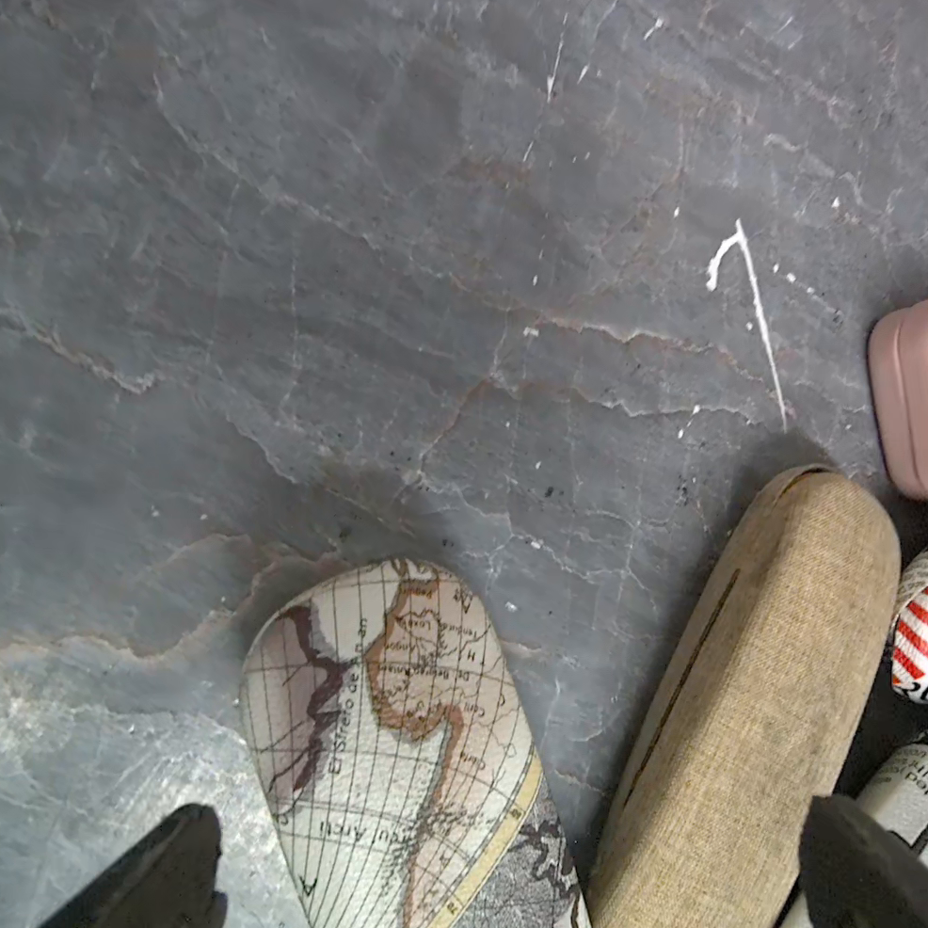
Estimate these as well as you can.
(1) how far is the map-print case at (425,783) off the gripper centerline, left or right?
[A] 20 mm to the right
[B] 20 mm to the left
Solution: B
(2) Determine the left-right offset of the tan case at (739,734) from the fingertips.
[A] 64 mm to the right
[B] 64 mm to the left
Solution: A
(3) How far must I push the gripper forward so the fingertips line up with the tan case at (739,734)?
[A] 69 mm
[B] 48 mm
[C] 145 mm
[D] 100 mm
Solution: A
(4) Distance the end effector must still advance to come level with the map-print case at (425,783)?
[A] 20 mm
[B] 38 mm
Solution: B
